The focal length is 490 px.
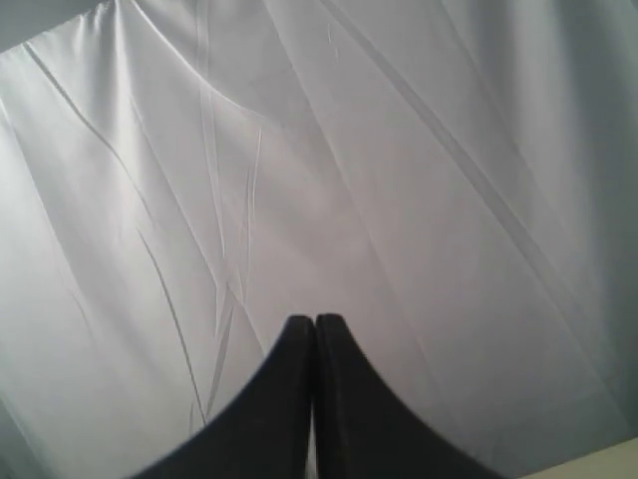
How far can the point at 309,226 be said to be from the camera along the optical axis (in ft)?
2.75

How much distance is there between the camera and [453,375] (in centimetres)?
79.2

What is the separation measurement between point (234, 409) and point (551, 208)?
0.78m

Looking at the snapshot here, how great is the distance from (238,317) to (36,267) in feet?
1.39

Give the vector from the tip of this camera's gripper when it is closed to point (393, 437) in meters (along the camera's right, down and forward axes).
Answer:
(0.011, -0.002, -0.051)

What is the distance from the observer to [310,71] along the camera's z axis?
82.7 centimetres

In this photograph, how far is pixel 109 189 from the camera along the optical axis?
0.92 meters

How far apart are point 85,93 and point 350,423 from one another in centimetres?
99.6

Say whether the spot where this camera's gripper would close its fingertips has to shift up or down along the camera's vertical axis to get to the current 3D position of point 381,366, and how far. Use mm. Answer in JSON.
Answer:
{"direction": "down", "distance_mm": 211}

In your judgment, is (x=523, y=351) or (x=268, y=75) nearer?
(x=523, y=351)

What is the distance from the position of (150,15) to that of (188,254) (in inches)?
17.13

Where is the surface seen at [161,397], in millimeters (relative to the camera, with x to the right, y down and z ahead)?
(-285, 326, 908)

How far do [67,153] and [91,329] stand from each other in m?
0.34

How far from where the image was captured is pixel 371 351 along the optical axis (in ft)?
2.69

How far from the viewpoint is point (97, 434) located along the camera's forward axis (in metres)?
0.94

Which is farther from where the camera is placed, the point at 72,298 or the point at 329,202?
the point at 72,298

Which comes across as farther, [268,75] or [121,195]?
[121,195]

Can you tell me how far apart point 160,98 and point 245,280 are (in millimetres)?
361

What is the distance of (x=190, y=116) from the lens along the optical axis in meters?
0.88

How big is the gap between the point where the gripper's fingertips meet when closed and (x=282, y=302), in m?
0.74

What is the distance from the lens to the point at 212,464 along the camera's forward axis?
61 millimetres

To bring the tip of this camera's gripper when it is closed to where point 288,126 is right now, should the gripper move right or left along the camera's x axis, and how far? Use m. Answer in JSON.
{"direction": "left", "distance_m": 0.049}

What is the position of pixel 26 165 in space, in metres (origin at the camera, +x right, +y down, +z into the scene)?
(-0.562, -0.105, 0.959)

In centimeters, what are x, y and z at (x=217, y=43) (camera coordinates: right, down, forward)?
(-17.3, -30.6, 85.9)

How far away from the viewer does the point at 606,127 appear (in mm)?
741
